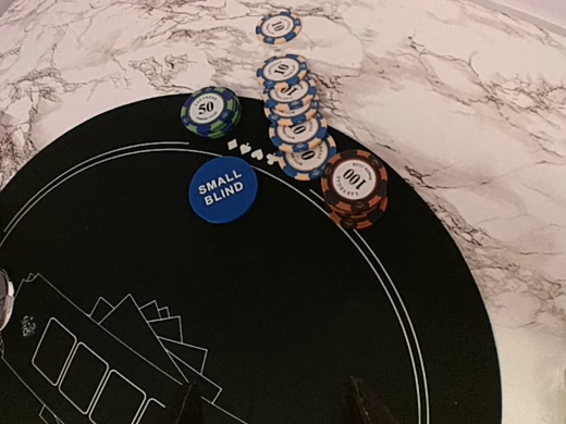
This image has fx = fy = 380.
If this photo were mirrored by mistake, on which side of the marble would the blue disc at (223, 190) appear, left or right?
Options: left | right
right
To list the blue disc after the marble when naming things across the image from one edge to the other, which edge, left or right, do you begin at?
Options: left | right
right
